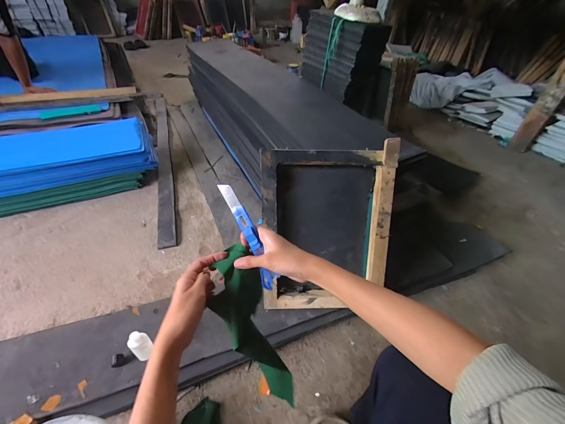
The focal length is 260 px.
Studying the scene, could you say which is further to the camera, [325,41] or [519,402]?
[325,41]

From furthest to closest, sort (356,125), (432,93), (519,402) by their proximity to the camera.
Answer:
(432,93), (356,125), (519,402)

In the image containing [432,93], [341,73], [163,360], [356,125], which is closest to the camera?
[163,360]

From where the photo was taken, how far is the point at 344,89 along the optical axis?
1.010 metres

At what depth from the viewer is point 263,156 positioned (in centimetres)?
60.4

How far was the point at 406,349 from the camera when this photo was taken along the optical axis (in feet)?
0.979

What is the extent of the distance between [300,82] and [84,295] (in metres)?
1.105

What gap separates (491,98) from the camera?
5.910ft

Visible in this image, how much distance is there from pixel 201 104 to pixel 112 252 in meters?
1.270

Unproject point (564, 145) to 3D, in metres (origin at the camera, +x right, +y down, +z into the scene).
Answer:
(1.832, -0.433, 1.712)

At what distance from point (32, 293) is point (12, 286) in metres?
0.077

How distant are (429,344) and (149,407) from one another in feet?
0.962

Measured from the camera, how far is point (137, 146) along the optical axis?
108.0 centimetres

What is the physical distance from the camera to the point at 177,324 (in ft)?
1.043

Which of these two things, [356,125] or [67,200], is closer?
[356,125]

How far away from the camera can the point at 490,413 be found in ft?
0.754

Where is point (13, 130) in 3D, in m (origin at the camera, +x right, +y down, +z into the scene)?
(-1.345, -0.406, 1.319)

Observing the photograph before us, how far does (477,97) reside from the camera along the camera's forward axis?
1.896 metres

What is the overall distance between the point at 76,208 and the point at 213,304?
98.4 centimetres

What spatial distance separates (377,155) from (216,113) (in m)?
1.153

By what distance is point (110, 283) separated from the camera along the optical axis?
0.811m

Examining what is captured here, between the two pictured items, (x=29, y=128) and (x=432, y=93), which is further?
(x=432, y=93)

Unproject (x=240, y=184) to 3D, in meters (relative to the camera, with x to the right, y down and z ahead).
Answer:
(-0.187, -0.123, 1.167)
